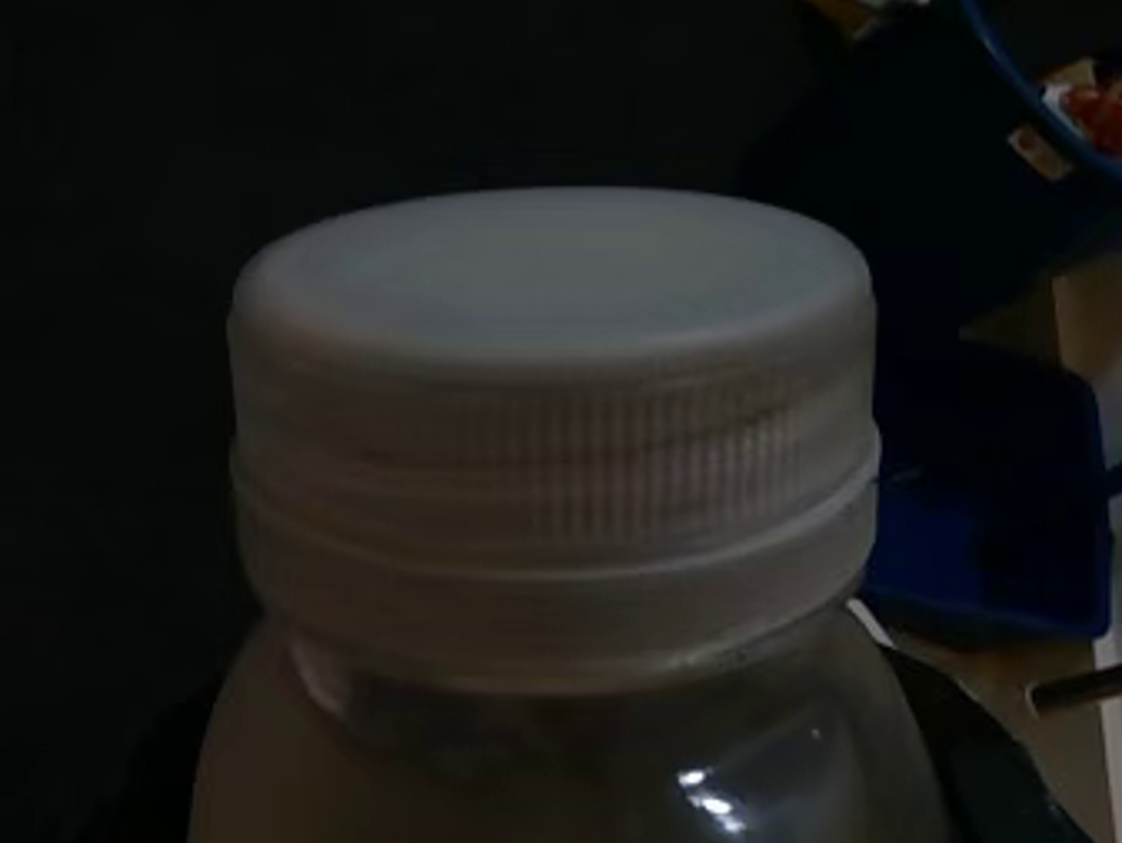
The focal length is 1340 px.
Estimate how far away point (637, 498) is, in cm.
6.2
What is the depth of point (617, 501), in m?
0.062
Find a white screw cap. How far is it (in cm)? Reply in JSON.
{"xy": [551, 428], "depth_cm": 6.2}
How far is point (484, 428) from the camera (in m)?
0.062
